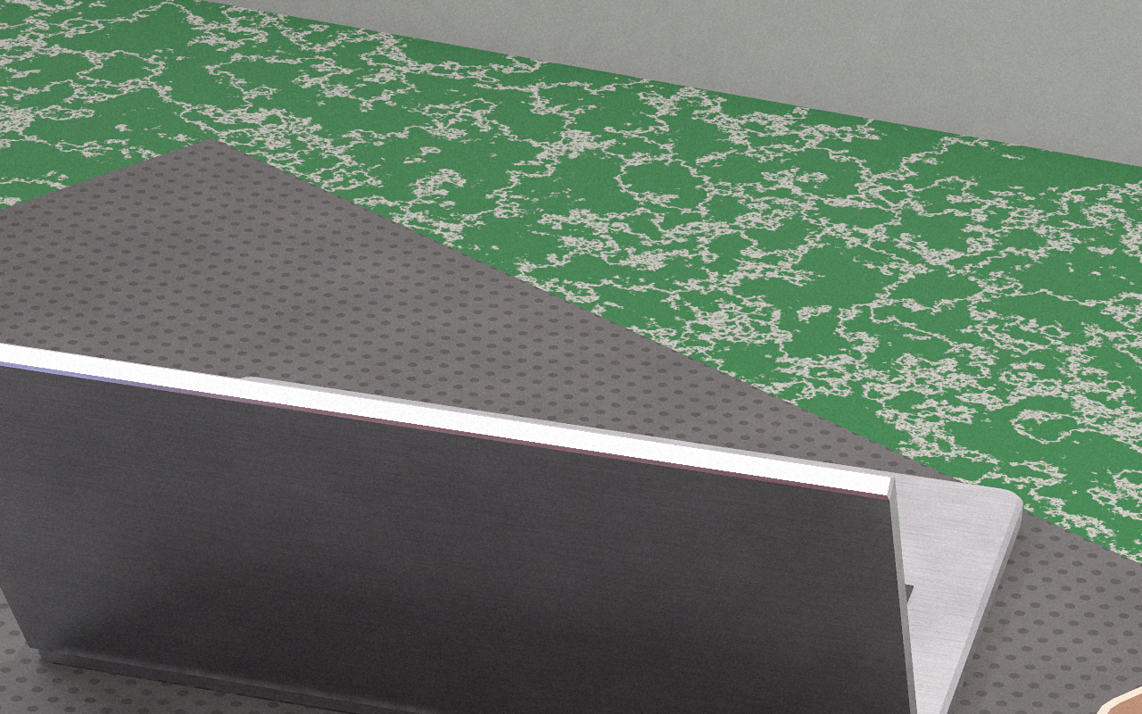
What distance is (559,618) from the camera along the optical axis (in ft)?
4.175

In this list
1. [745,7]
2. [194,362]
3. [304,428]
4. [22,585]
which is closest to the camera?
[304,428]

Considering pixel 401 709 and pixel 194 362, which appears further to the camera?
pixel 194 362

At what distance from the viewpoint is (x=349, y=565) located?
1277 millimetres

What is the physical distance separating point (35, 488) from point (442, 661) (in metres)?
0.147

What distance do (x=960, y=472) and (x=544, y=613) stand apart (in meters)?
1.968

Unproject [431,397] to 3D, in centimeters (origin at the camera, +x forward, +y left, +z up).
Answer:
(158.7, 5.6, -1.6)

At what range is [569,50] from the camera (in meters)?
3.965

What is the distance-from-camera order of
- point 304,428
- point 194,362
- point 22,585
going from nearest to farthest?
1. point 304,428
2. point 22,585
3. point 194,362

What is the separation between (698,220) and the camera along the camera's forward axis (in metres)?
3.644

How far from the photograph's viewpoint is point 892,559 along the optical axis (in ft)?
3.892

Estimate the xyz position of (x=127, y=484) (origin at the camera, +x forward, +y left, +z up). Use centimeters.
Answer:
(126.6, 14.2, -4.1)

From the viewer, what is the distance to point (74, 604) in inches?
53.23

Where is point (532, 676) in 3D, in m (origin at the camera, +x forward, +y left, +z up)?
(1.313, 0.013, -0.106)

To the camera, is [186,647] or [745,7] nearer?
[186,647]

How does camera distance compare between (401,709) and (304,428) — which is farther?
(401,709)

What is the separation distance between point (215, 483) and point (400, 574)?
6.8 cm

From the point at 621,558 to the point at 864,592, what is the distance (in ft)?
0.252

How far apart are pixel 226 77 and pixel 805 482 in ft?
9.207

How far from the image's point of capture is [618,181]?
3.718m

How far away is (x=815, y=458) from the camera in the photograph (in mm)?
1549

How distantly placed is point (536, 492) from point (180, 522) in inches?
5.45

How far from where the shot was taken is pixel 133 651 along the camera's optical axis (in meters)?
1.372
